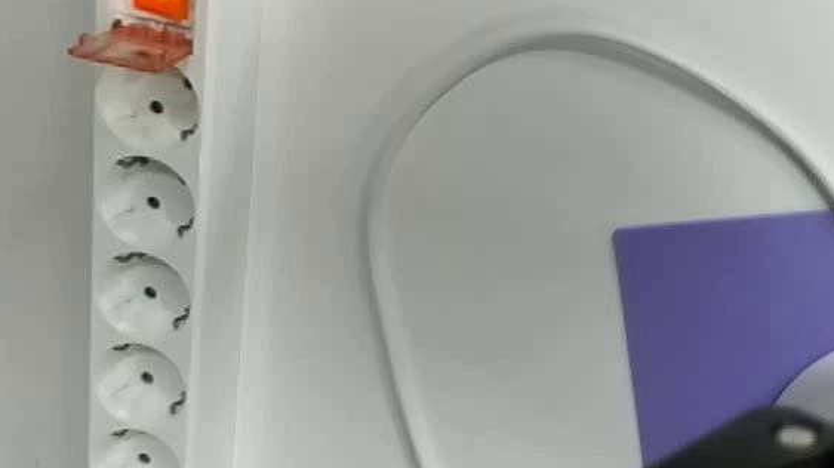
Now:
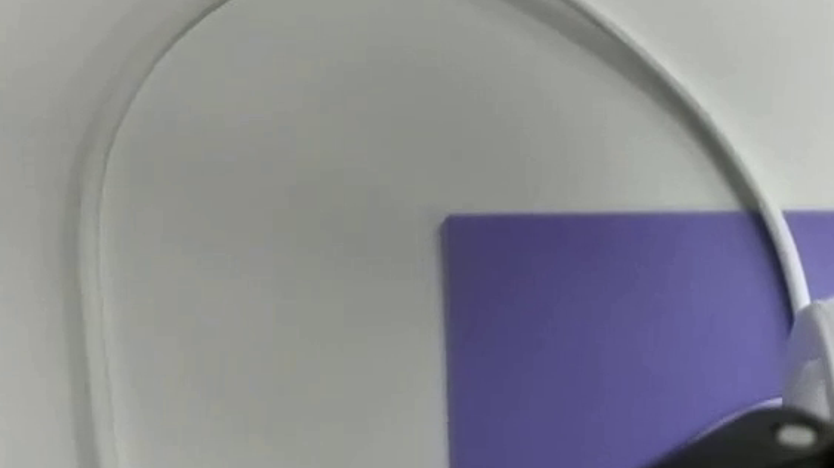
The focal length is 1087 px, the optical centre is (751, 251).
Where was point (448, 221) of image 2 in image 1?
[617, 232]
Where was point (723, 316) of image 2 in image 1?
[818, 284]
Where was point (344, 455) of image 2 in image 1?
[561, 391]
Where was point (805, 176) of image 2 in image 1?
out of view
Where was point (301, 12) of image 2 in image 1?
[499, 93]
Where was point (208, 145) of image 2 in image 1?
[446, 190]
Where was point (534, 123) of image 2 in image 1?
[670, 158]
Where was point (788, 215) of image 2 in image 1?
out of view
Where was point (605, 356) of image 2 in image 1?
[735, 316]
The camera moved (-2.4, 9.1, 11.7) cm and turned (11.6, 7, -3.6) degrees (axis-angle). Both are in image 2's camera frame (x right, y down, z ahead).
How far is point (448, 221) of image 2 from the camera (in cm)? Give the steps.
In image 1: (617, 232)
Lens distortion: small
With the camera's turn undone = (617, 232) rotated by (-11.6, -7, 3.6) degrees = (470, 444)
Parallax in y = 444 − 221 = 223 px
Pixels from centre = 444 − 251 = 193 px
Depth = (focal length × move down − pixels from centre × move ahead) / parallax = (1087 × 9.1 − 193 × 11.7) / 223 = (9891.7 − 2258.1) / 223 = 7633.6 / 223 = 34.2 cm
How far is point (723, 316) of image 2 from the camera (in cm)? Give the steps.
In image 1: (818, 284)
Lens distortion: small
With the camera's turn undone = (818, 284) rotated by (-11.6, -7, 3.6) degrees = (675, 509)
Parallax in y = 509 − 316 = 193 px
Pixels from centre = 509 − 251 = 258 px
Depth = (focal length × move down − pixels from centre × move ahead) / parallax = (1087 × 9.1 − 258 × 11.7) / 193 = (9891.7 − 3018.6) / 193 = 6873.1 / 193 = 35.6 cm
